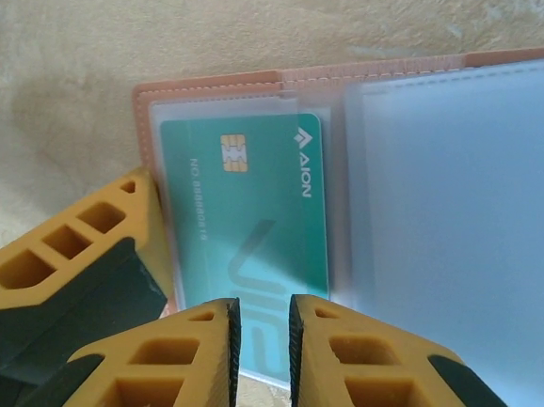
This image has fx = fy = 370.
<question>Is the gripper lined up with the pinkish-brown card holder seen at (246,79) to within 2.6 cm?
A. Yes
B. No</question>
<answer>B. No</answer>
<question>How far in front of the end effector tip, along its axis, is the teal credit card seen at (246,200)? A rough figure will do.</question>
<answer>3 cm.</answer>
<question>Gripper pointing at the teal credit card seen at (246,200) with under 3 cm of offset from its axis?
A. No
B. Yes</question>
<answer>B. Yes</answer>
<question>How much farther forward along the tool axis is the pinkish-brown card holder seen at (246,79) than the fingertips? A rough figure will do.</question>
<answer>4 cm.</answer>
